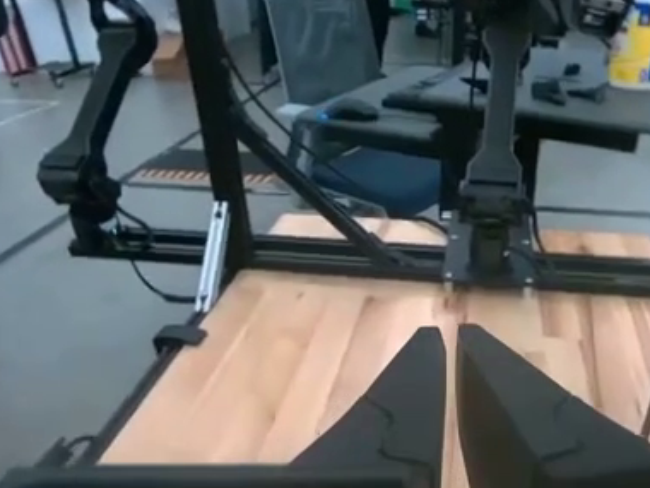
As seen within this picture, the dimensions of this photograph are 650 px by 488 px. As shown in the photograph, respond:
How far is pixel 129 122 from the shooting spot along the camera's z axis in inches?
184.69

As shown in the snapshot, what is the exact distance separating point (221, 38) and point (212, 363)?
392 millimetres

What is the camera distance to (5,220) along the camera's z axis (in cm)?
310.8

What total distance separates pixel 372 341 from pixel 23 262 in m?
2.491

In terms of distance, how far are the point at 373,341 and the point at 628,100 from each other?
2.360 ft

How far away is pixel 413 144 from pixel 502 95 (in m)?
0.456

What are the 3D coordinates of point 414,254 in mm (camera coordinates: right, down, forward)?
(135, 15, 810)

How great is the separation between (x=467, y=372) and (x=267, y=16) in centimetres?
189.1

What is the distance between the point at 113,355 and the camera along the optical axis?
2.052m

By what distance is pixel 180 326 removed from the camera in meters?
0.720

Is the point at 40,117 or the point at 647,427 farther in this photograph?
the point at 40,117

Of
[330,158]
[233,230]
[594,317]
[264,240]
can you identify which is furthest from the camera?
[330,158]

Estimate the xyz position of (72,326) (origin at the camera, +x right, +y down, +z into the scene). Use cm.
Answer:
(-94.4, 31.4, 223.7)

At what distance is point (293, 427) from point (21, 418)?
1.577 metres

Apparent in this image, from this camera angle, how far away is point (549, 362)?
60.5 cm

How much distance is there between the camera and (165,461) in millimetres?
542

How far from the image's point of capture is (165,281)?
0.911m

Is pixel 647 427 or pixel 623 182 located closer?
pixel 647 427

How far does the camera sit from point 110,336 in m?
2.147

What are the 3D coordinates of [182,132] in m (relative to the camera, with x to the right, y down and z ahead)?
(-1.052, -0.836, 4.373)

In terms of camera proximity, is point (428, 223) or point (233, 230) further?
point (428, 223)

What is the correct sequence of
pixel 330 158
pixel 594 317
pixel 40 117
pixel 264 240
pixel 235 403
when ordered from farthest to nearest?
pixel 40 117
pixel 330 158
pixel 264 240
pixel 594 317
pixel 235 403

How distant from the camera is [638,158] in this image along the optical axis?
3371 mm
